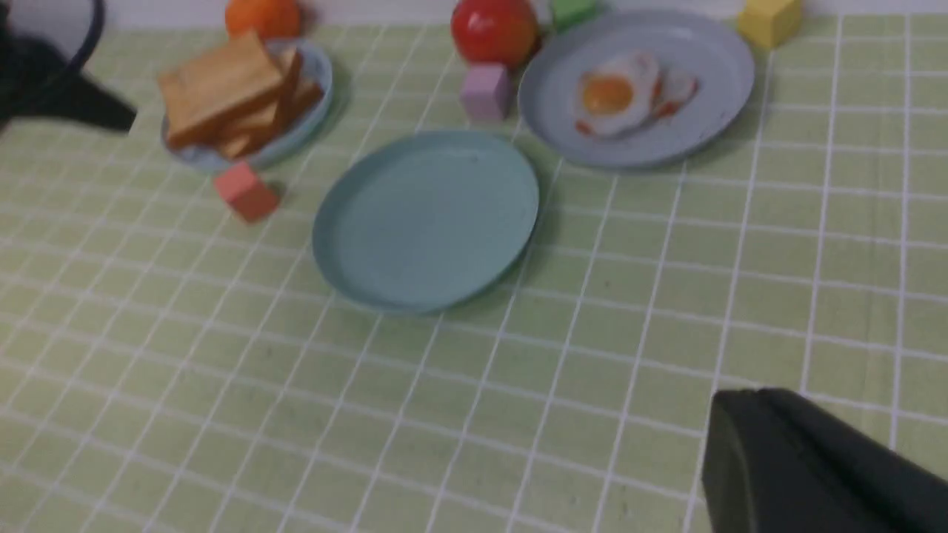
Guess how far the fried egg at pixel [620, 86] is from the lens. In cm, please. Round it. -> Approximately 55cm.
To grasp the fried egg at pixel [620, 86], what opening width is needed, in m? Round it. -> Approximately 0.07m.
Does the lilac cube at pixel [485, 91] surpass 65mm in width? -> Nope.
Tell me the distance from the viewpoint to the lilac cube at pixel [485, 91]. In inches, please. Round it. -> Approximately 22in.
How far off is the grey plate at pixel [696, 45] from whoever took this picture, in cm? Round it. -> Approximately 57cm.
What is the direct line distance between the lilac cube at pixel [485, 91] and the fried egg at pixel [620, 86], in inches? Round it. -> Approximately 4in.
